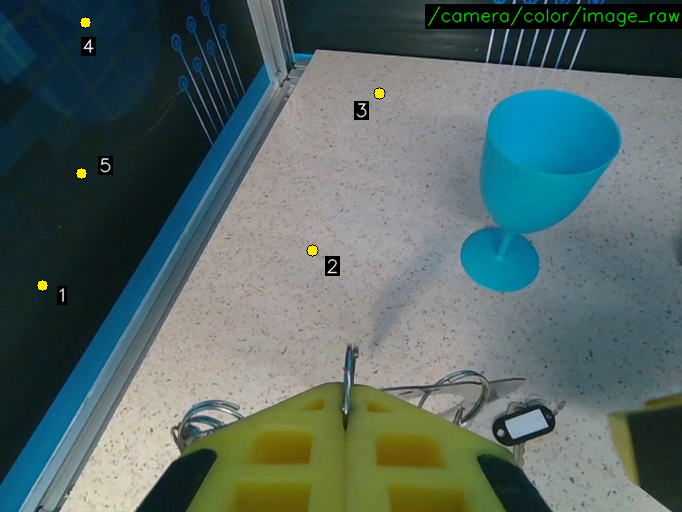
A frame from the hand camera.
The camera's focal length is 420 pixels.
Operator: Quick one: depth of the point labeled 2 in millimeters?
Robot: 446 millimetres.
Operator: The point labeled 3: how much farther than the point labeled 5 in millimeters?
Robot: 196 millimetres.
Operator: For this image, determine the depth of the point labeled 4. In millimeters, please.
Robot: 355 millimetres.
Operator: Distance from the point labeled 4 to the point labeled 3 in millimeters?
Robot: 353 millimetres.
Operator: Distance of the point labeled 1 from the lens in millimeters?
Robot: 362 millimetres.
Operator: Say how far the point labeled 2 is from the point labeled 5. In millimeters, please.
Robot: 231 millimetres.
